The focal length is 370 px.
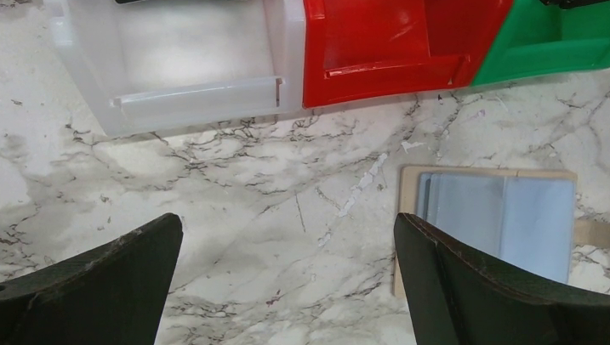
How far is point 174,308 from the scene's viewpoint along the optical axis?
26.2cm

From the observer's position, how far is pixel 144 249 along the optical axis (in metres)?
0.113

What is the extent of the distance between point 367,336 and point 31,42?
31.6 centimetres

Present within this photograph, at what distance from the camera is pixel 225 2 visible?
25.4 centimetres

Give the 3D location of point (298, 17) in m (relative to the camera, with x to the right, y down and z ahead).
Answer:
(-0.003, -0.078, 0.186)

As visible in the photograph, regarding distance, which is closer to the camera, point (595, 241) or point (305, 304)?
point (305, 304)

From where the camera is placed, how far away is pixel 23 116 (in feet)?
0.782

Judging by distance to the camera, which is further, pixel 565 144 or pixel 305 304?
pixel 565 144

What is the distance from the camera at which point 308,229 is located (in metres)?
0.276

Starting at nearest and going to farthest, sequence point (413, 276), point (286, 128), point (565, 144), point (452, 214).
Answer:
point (413, 276)
point (286, 128)
point (452, 214)
point (565, 144)

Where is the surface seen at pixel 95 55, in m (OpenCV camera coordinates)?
(-0.114, -0.064, 0.200)

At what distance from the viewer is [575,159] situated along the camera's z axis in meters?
0.312

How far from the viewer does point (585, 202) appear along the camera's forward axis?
0.317 meters

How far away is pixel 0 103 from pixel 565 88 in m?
0.422

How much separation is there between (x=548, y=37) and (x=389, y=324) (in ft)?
0.815

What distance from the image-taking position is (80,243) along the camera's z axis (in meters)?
0.249

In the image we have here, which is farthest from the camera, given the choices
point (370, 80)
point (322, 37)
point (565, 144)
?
point (565, 144)

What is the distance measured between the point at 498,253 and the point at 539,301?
0.265m

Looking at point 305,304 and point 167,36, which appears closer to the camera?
point 167,36

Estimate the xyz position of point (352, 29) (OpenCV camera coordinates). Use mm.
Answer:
(35, -105, 269)

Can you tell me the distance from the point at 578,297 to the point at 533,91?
0.955 ft

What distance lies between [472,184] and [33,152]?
31.8 centimetres

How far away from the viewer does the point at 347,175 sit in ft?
0.913
